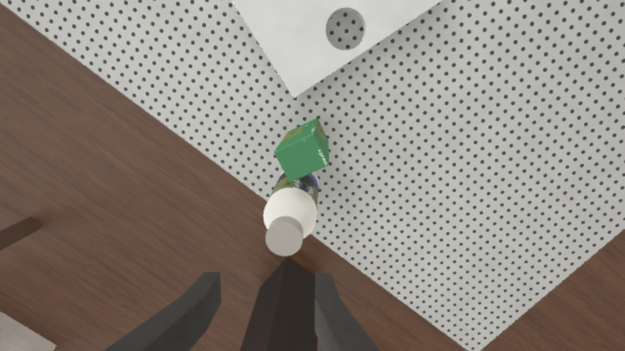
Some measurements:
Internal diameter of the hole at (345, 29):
0.041 m
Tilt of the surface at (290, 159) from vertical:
90 degrees
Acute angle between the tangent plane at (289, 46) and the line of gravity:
90 degrees
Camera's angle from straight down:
16 degrees
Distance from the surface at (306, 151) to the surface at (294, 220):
0.059 m
